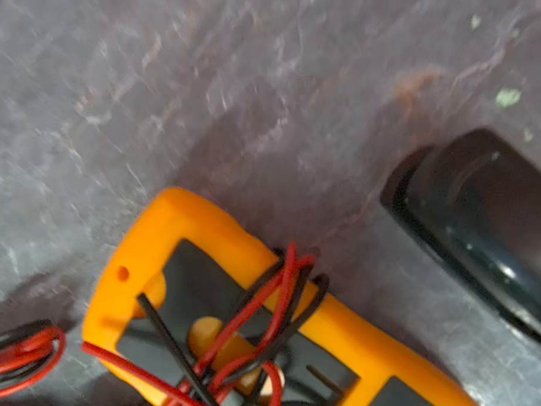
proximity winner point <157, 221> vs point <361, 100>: Point <157, 221>.
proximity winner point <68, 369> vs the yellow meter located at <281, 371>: The yellow meter located at <281, 371>.
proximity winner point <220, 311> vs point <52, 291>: Point <220, 311>.
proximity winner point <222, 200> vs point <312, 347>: Point <312, 347>.
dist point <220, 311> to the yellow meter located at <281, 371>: 0.027 m.
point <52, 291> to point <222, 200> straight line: 0.090 m.
